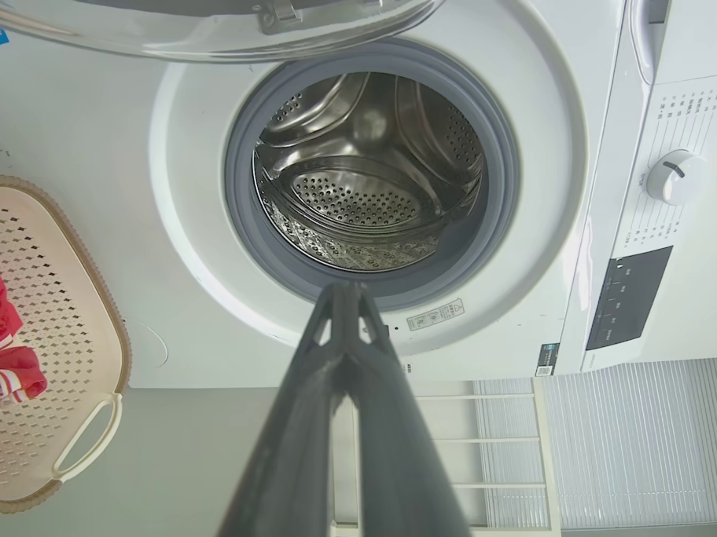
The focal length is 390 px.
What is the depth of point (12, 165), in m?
0.46
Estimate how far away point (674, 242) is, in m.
0.47
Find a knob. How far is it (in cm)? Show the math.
Position in the image: (678, 171)
Edge pixels: (666, 202), (688, 152)
Size in the image = √((688 − 666)² + (202 − 152)²) = 55 px
True size ≈ 5.5 cm
Depth = focal length × true size / size in the image = 390 × 5.5 / 55 = 39.0 cm
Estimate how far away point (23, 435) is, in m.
0.44
